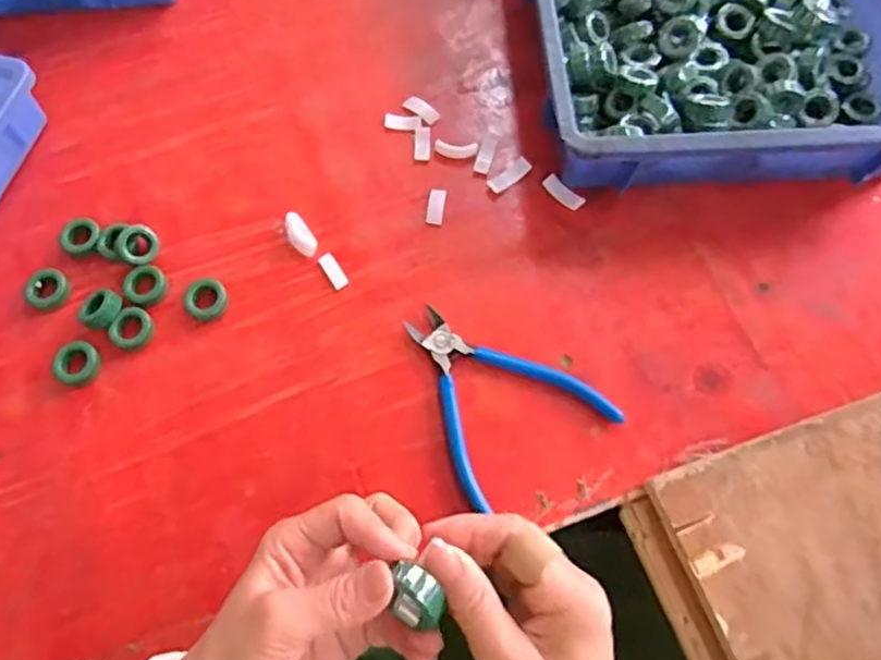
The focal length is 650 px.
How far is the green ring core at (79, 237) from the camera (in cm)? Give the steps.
Endpoints: (58, 238), (99, 237)
Physical size ≈ 3.2 cm
Size in pixels = √((99 − 58)² + (238 − 237)²) = 41 px
Distance from the camera = focal length × physical size / size in pixels = 650 × 3.2 / 41 = 50.7 cm
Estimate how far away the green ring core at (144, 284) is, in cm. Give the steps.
Endpoints: (121, 286), (168, 286)
Physical size ≈ 3.5 cm
Size in pixels = 168 − 121 = 47 px
Distance from the camera = focal length × physical size / size in pixels = 650 × 3.5 / 47 = 48.4 cm
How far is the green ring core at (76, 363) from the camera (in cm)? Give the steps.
Endpoints: (51, 364), (101, 364)
Physical size ≈ 3.5 cm
Size in pixels = 101 − 51 = 50 px
Distance from the camera = focal length × physical size / size in pixels = 650 × 3.5 / 50 = 45.5 cm
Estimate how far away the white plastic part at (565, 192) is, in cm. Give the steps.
Endpoints: (544, 178), (580, 208)
Physical size ≈ 3.7 cm
Size in pixels = √((580 − 544)² + (208 − 178)²) = 47 px
Distance from the camera = focal length × physical size / size in pixels = 650 × 3.7 / 47 = 51.2 cm
